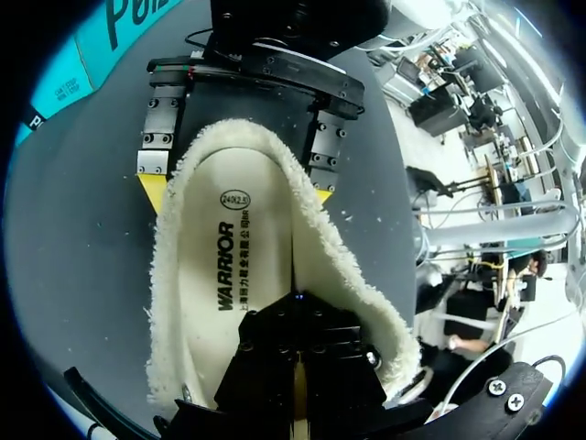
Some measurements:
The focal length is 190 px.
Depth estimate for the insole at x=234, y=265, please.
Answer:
Estimated at 10.4 centimeters.
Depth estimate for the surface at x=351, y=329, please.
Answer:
Estimated at 7.1 centimeters.
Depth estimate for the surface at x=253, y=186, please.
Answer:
Estimated at 10.7 centimeters.
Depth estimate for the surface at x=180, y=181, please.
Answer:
Estimated at 8.4 centimeters.
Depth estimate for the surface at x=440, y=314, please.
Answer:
Estimated at 143.6 centimeters.
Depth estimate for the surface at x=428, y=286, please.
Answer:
Estimated at 85.0 centimeters.
